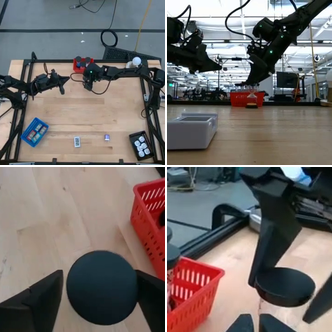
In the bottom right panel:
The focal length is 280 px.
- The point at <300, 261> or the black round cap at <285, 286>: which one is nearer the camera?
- the black round cap at <285, 286>
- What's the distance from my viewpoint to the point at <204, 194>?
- approx. 3.727 metres
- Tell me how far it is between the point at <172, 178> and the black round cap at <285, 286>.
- approx. 3.982 metres
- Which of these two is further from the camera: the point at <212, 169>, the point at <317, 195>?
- the point at <212, 169>
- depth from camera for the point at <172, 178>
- approx. 3.911 metres
